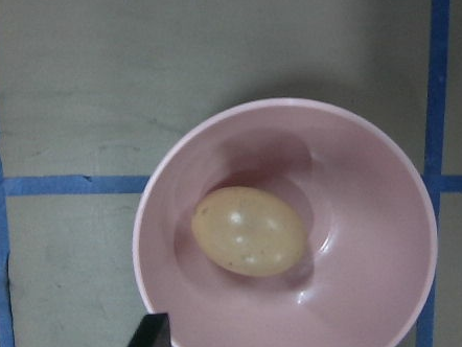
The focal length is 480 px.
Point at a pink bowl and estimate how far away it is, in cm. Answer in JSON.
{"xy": [302, 329], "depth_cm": 25.0}
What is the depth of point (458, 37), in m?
0.257
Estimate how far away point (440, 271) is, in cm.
27.5
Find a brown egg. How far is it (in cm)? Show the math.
Position in the image: (249, 231)
Endpoints: (198, 206), (302, 258)
Size in pixels = √((302 - 198)² + (258 - 206)²) = 116 px
Physical size ≈ 5.8 cm
Distance = focal length · physical size / size in pixels = 480 · 5.8 / 116 = 24.0 cm
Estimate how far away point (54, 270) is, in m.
0.271
